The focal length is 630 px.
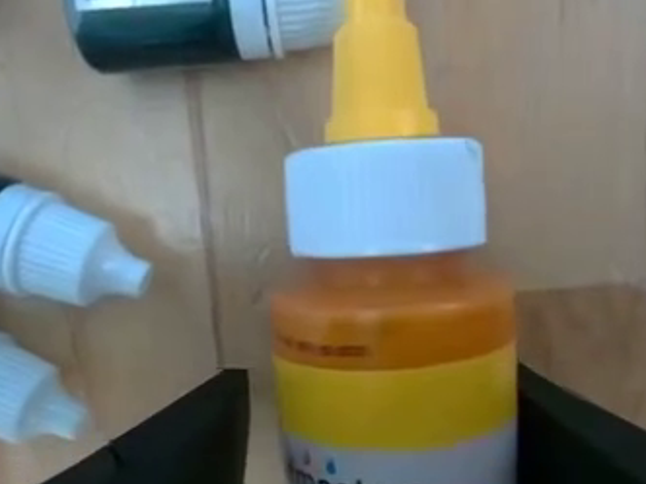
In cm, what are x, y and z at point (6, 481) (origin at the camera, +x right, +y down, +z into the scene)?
(-5.9, 4.5, 11.4)

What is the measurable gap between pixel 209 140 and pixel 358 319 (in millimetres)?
43

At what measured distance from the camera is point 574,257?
99 millimetres

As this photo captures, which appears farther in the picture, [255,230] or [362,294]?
[255,230]

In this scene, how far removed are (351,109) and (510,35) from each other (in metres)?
0.030

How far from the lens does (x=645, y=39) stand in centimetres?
9.3

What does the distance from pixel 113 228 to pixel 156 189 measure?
0.010m

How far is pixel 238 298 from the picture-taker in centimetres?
10.4

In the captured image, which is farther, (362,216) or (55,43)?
(55,43)

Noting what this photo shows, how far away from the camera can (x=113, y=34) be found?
0.288ft

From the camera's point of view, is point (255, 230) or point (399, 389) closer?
point (399, 389)

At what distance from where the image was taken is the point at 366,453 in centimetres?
7.5

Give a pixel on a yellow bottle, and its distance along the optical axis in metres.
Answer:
(394, 401), 0.074 metres

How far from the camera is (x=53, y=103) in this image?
0.102 m

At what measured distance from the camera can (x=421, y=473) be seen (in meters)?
0.075

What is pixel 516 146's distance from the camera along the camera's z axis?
0.317ft

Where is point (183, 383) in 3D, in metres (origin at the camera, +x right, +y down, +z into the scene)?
(-0.024, 0.025, 0.108)
